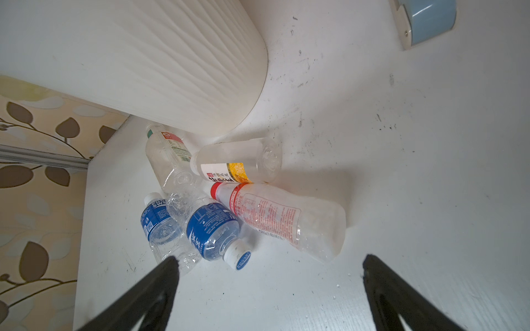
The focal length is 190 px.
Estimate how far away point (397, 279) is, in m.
0.076
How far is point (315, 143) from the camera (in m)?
0.250
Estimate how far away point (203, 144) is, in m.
0.375
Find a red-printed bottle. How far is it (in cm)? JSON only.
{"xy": [306, 221], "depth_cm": 17.2}
